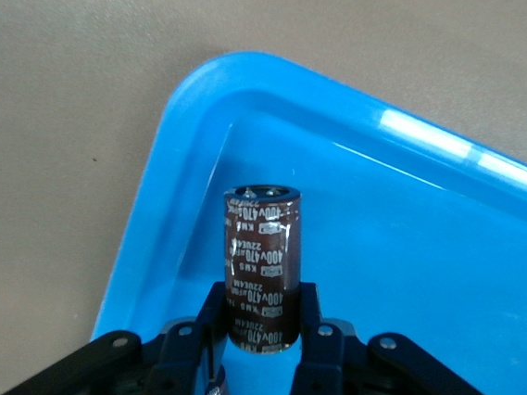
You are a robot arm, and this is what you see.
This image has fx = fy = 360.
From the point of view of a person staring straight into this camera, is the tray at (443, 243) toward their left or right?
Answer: Left.
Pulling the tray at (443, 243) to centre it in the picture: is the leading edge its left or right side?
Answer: Left.
